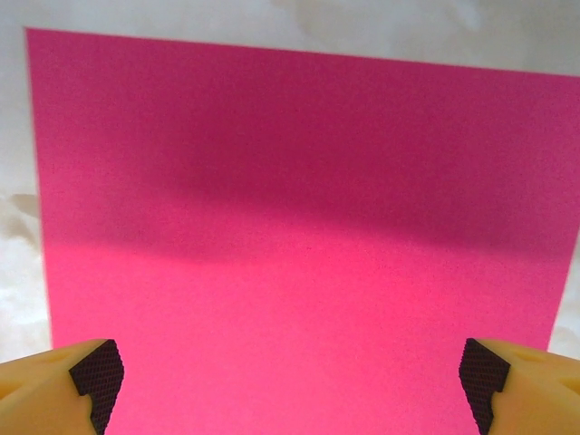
depth of the spot at pixel <369, 52>
Use m. 0.111 m.
Work out how far the spot at pixel <335, 158> is from the camera's viewpoint. Use m. 0.119 m.
Looking at this photo, what's the depth of the spot at pixel <12, 199> (m)? 0.123 m.
Is the spot at pixel <123, 350> further back in the scene than the spot at pixel <499, 66>? Answer yes or no. Yes.
Estimate, in the real 3D scene, the distance from the spot at pixel <19, 74> to the spot at pixel <335, 158>. Use m. 0.105 m.
